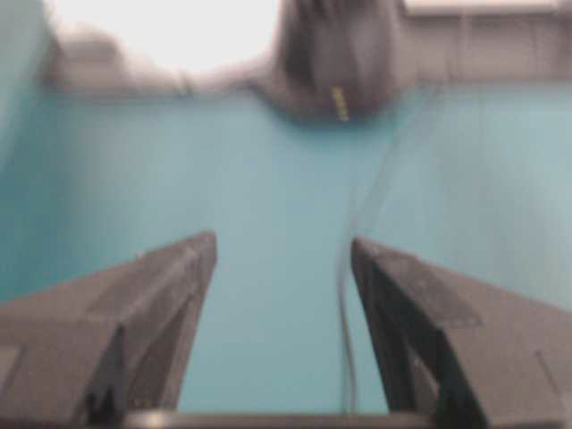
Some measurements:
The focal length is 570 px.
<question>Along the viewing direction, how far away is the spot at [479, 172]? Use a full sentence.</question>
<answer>The camera is separated from the spot at [479, 172] by 546 mm.</answer>
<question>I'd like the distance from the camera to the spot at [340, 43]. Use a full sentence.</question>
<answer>Measured from the camera, the spot at [340, 43] is 635 mm away.</answer>
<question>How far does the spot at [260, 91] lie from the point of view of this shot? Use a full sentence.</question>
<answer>Relative to the camera, the spot at [260, 91] sits at a depth of 648 mm.</answer>
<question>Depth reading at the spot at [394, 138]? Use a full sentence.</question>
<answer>The image puts the spot at [394, 138] at a depth of 587 mm.</answer>
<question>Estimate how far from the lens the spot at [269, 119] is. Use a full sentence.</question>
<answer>The estimated depth of the spot at [269, 119] from the camera is 617 mm.</answer>
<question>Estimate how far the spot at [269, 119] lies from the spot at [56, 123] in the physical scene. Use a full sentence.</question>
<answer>The vector from the spot at [56, 123] to the spot at [269, 119] has a length of 237 mm.</answer>
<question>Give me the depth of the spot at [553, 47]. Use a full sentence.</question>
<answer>The spot at [553, 47] appears at a camera distance of 669 mm.</answer>
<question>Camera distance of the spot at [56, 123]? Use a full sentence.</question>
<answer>The estimated depth of the spot at [56, 123] from the camera is 630 mm.</answer>
